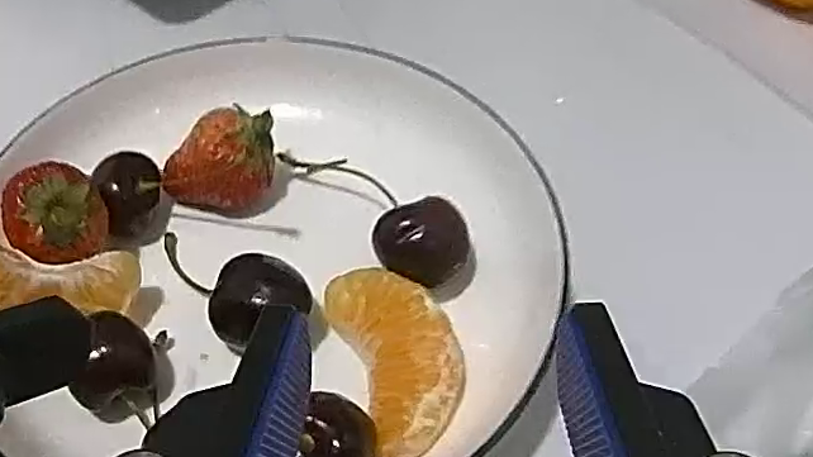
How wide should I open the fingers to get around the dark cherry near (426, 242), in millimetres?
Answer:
A gripper closing on the dark cherry near (426, 242) needs an opening of about 27 millimetres.
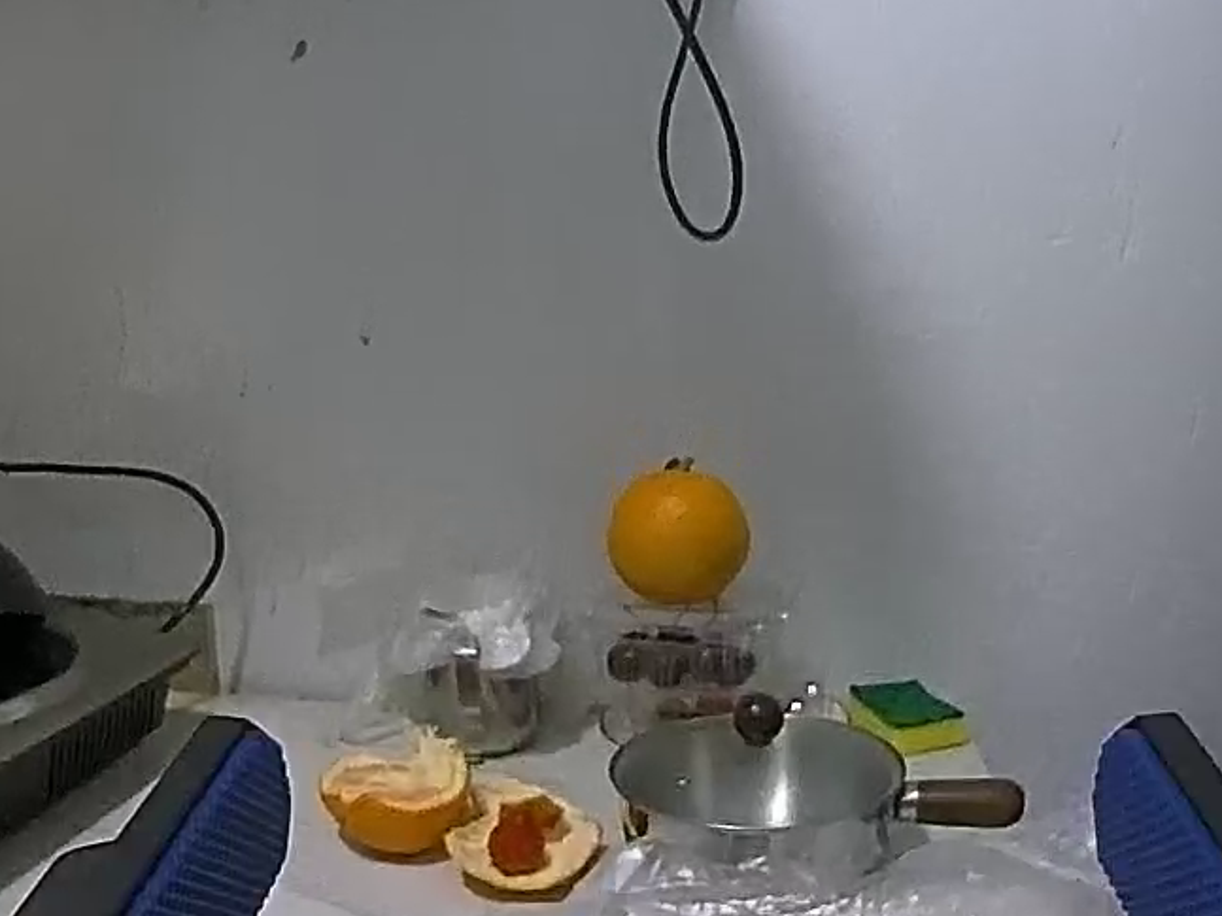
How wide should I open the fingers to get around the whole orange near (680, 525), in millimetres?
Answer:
A gripper closing on the whole orange near (680, 525) needs an opening of about 92 millimetres.
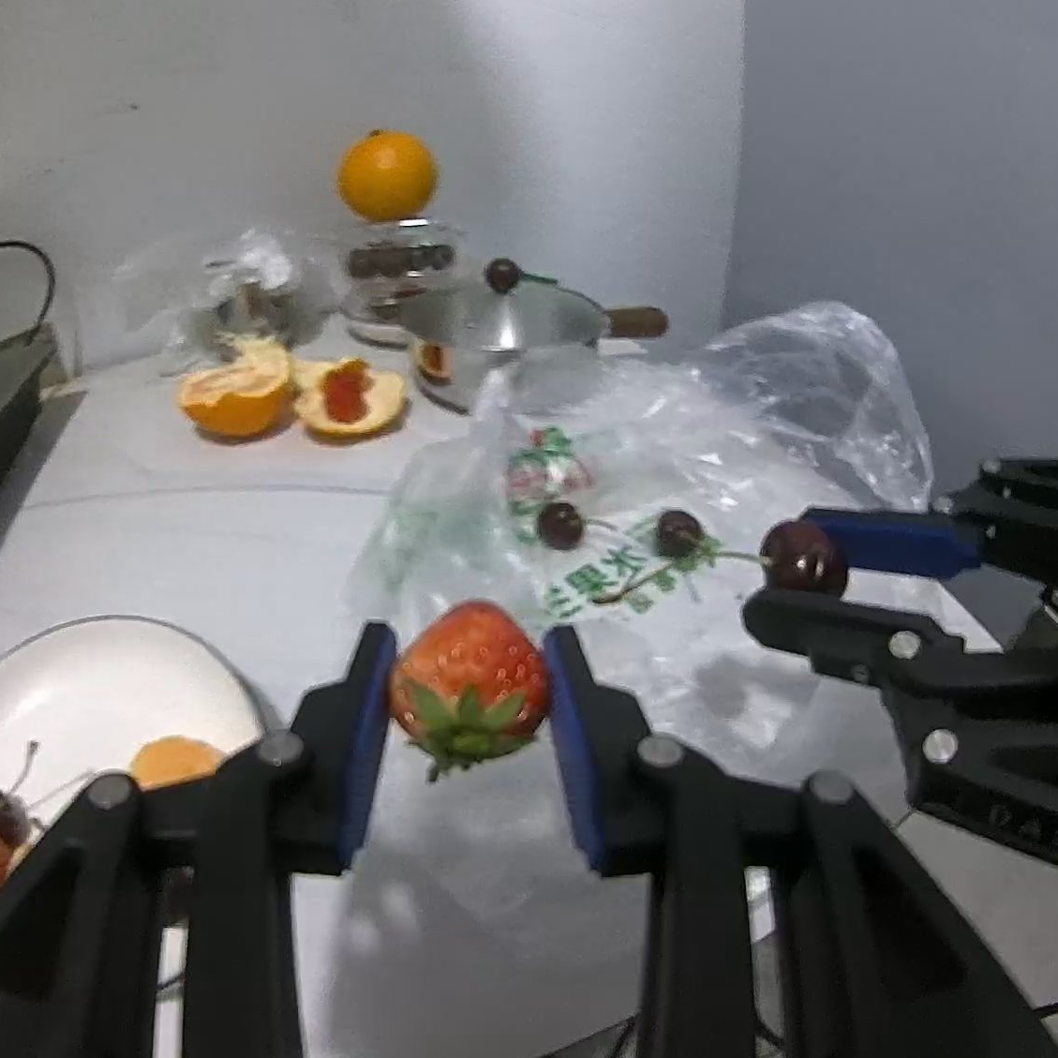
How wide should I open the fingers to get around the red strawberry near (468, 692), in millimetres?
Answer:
A gripper closing on the red strawberry near (468, 692) needs an opening of about 30 millimetres.
